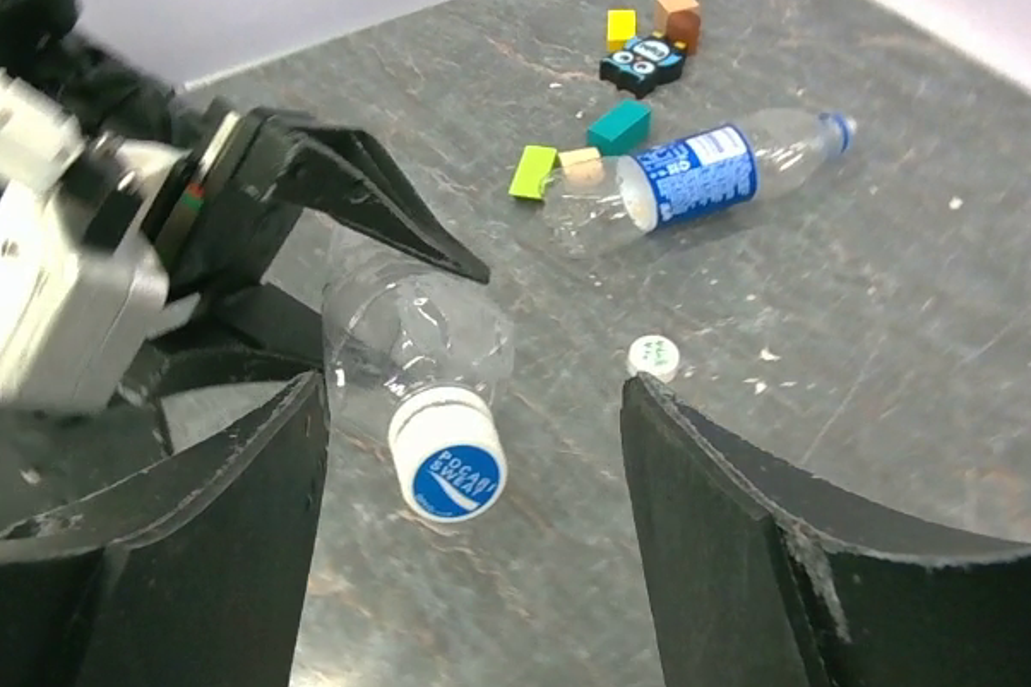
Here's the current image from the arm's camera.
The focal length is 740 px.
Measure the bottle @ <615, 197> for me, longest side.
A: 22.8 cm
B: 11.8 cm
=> A
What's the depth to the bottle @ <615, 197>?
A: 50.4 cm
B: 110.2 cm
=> A
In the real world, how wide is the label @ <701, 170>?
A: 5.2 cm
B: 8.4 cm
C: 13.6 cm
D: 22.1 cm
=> A
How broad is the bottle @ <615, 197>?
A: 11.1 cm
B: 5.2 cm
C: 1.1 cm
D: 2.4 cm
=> B
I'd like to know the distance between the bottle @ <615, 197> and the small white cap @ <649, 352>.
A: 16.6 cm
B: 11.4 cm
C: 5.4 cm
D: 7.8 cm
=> B
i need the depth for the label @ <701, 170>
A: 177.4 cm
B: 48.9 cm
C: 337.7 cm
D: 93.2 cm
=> B
